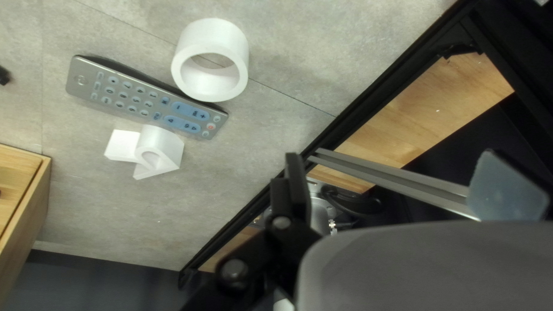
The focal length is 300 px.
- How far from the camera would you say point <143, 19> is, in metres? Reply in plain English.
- The estimated depth of point <143, 19> from the camera is 0.271 metres.
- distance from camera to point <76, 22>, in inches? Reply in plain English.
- The z-distance from the camera to point <76, 22> is 10.7 inches.
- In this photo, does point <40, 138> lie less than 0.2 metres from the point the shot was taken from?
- no
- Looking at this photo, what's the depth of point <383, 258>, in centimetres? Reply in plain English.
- Measured from the camera, point <383, 258> is 7.7 centimetres away.
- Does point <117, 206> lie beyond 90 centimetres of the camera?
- no
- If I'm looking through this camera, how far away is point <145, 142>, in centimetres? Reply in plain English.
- The distance from the camera to point <145, 142> is 34.8 centimetres.
